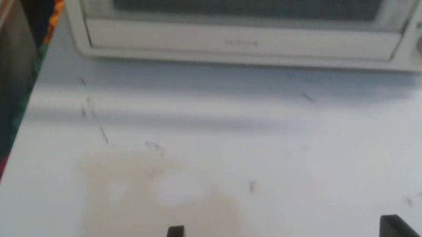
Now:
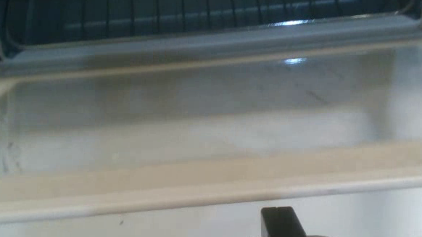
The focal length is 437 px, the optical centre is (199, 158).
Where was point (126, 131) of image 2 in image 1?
[167, 95]
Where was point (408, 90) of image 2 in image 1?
[366, 97]
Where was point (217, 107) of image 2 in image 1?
[232, 90]
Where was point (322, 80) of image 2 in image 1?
[307, 83]
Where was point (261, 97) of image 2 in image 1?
[264, 88]
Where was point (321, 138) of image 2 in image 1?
[303, 117]
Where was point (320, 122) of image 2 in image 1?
[303, 108]
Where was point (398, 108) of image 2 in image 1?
[358, 107]
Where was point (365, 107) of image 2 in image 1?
[335, 103]
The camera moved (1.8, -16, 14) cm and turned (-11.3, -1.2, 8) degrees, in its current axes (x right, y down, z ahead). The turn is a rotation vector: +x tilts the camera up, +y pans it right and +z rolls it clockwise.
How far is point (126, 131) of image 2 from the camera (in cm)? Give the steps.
Same point in image 1: (167, 95)
Lens distortion: small
With the camera's turn undone = (167, 95) rotated by (11.3, 1.2, -8) degrees = (160, 8)
Parallax in y = 8 - 131 = -123 px
Pixels from centre = 8 - 158 = -150 px
Depth = (focal length × move down - pixels from centre × move ahead) / parallax = (437 × (-16) - (-150) × 14) / (-123) = (-6992 - (-2100)) / (-123) = -4892 / (-123) = 39.8 cm
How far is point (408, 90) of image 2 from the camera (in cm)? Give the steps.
Same point in image 1: (366, 97)
Lens distortion: small
With the camera's turn undone = (366, 97) rotated by (11.3, 1.2, -8) degrees = (369, -21)
Parallax in y = -21 - 90 = -111 px
Pixels from centre = -21 - 158 = -179 px
Depth = (focal length × move down - pixels from centre × move ahead) / parallax = (437 × (-16) - (-179) × 14) / (-111) = (-6992 - (-2506)) / (-111) = -4486 / (-111) = 40.4 cm
